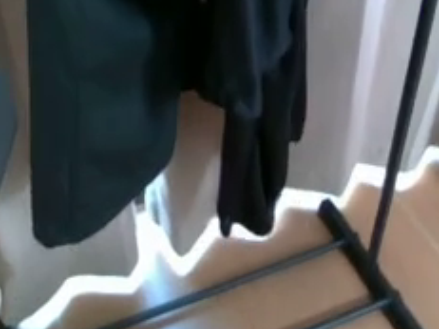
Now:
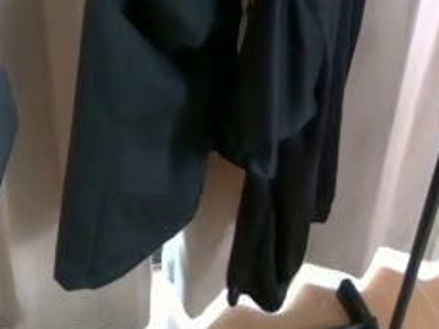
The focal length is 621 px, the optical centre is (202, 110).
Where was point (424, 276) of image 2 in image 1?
[401, 187]
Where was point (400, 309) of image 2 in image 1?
[380, 221]
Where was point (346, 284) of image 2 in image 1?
[326, 203]
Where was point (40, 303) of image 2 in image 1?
[26, 258]
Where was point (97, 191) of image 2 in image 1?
[67, 148]
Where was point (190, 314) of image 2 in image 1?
[179, 252]
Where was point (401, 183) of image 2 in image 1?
[372, 99]
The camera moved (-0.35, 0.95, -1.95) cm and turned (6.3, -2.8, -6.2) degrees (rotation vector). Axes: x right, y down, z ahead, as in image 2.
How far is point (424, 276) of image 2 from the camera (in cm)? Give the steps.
In image 1: (401, 187)
Lens distortion: small
Corrected for the turn = (401, 187) rotated by (-6.3, 2.8, 6.2) degrees = (426, 283)
Disparity in y = 283 − 276 = 7 px, too small to triangulate
Depth ≈ 150.9 cm
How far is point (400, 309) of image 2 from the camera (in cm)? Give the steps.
In image 1: (380, 221)
Lens distortion: small
Corrected for the turn = (380, 221) rotated by (-6.3, 2.8, 6.2) degrees = (401, 317)
Disparity in y = 317 − 309 = 8 px, too small to triangulate
Depth ≈ 120.7 cm
